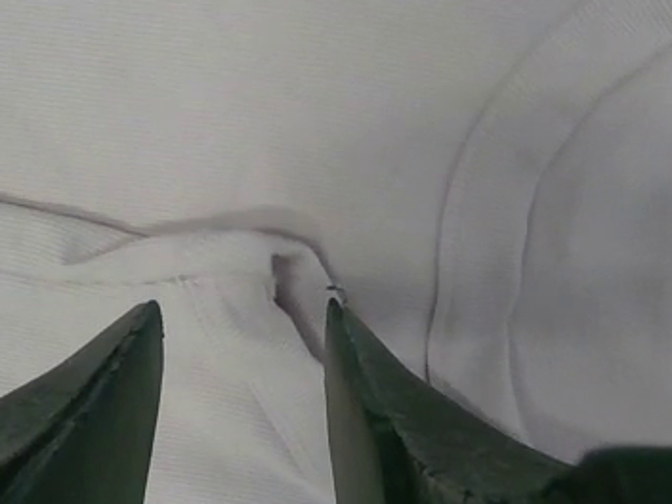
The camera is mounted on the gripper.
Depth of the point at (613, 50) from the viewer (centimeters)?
22.1
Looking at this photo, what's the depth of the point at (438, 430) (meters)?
0.088
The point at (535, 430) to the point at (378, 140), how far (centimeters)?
10.2
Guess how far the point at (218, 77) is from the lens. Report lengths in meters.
0.212
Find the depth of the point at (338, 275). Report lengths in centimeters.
22.5
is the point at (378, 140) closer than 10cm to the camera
No.
